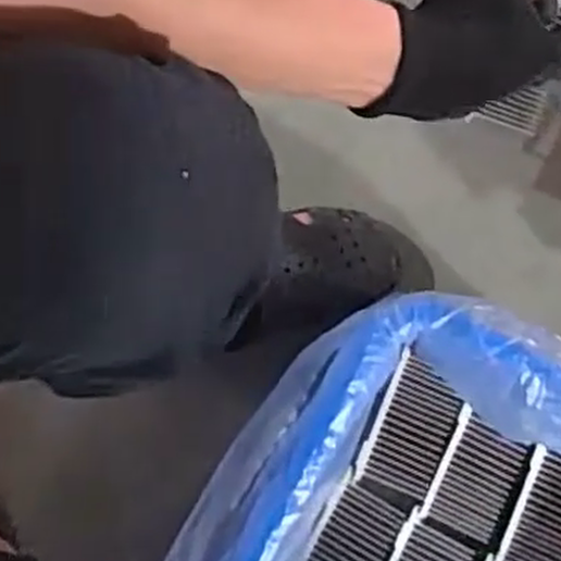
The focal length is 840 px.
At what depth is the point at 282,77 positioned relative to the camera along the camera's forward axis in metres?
0.396

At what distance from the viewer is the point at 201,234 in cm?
31.6

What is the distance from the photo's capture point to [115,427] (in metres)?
0.807

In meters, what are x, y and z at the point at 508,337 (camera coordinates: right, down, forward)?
(0.136, 0.032, 0.517)

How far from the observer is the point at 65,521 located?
0.774 metres

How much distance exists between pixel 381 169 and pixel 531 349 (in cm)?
33.6

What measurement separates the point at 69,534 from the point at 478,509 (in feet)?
1.182

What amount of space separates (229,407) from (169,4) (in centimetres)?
52.5

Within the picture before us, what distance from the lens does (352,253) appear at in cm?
74.4

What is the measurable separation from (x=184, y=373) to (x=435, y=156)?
316 millimetres

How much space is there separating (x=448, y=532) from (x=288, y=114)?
0.399 metres

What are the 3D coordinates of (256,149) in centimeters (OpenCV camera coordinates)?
(-0.9, -5.0, 31.4)

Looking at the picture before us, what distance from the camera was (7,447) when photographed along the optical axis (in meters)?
0.796

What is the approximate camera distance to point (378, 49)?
1.321 ft

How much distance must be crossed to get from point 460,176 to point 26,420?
0.469m

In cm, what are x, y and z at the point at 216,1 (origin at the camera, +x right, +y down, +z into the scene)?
(-2.7, -11.8, 34.6)

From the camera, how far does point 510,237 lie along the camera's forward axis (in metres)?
0.794

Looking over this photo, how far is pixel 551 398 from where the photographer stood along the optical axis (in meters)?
0.522
